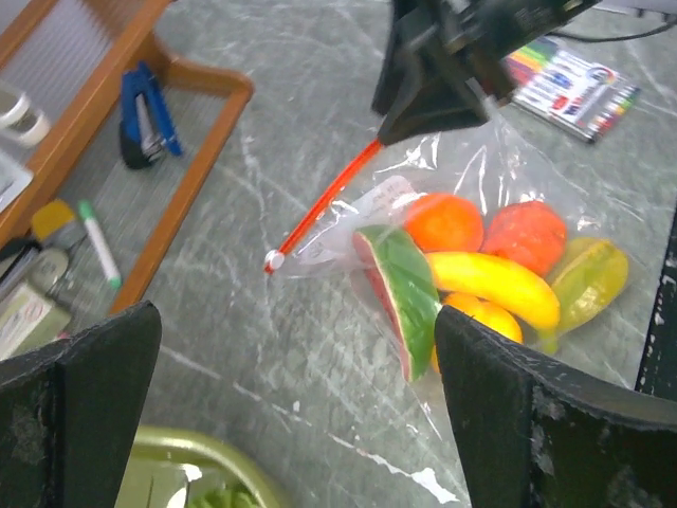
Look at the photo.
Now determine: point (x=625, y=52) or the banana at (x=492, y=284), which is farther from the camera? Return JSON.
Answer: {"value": "point (x=625, y=52)"}
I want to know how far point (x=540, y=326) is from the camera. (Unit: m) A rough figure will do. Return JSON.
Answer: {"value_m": 0.37}
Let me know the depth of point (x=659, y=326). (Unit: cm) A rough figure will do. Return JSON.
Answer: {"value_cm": 41}
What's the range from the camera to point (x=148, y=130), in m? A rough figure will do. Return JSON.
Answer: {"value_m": 0.51}
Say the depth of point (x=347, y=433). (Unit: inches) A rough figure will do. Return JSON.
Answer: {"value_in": 16}
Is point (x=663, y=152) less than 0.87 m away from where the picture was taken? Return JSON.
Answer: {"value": true}
